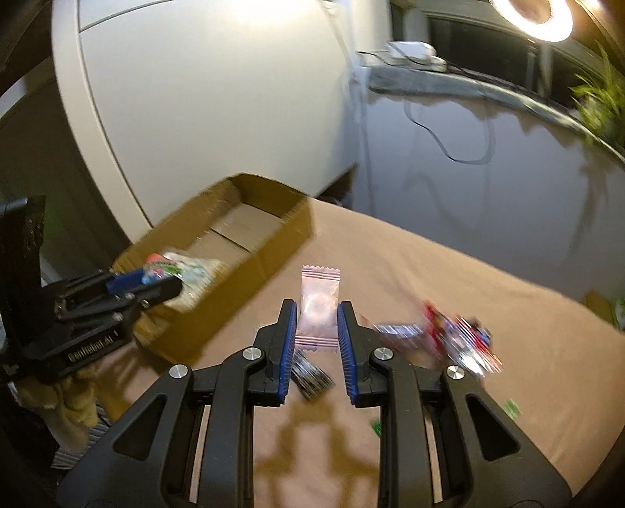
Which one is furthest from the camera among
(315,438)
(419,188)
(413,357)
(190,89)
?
(419,188)

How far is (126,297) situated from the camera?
0.405ft

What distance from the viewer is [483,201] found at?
555mm

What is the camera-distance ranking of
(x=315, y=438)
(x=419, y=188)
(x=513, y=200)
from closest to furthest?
(x=315, y=438) → (x=513, y=200) → (x=419, y=188)

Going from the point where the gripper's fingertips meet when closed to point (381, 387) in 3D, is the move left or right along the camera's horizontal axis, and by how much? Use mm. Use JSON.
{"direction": "right", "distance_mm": 21}

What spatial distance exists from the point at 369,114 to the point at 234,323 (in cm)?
64.8

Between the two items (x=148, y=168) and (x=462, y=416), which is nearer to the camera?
(x=462, y=416)

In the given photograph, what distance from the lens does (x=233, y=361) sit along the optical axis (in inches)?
2.83

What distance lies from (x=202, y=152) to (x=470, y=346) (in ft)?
1.363

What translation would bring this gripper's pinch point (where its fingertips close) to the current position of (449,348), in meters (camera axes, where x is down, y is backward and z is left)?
(0.042, -0.023, -0.104)

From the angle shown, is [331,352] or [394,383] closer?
[394,383]

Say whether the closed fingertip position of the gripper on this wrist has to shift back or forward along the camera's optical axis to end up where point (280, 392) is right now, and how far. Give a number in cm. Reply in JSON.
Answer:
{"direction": "back", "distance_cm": 6.4}

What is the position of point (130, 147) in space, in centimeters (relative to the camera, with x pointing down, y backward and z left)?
(-13.2, -23.0, 24.1)

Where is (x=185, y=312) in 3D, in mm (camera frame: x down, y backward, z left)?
(59, -190, 114)

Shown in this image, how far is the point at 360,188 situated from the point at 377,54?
47.0 cm

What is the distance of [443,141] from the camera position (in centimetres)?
53.2

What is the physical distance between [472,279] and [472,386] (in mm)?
241

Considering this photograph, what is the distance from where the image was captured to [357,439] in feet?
0.500

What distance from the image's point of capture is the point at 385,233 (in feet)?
1.042

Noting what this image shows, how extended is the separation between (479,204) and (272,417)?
2.314 feet

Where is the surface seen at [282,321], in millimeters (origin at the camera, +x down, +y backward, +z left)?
(32, -99, 13)

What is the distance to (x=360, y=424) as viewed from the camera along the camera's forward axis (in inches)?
6.39

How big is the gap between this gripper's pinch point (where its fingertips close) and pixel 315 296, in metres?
0.013

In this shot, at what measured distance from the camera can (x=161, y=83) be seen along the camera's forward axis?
22.2 cm

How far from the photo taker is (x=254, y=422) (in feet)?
0.555

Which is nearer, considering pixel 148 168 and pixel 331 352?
pixel 331 352

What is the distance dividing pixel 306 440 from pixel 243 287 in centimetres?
16.7
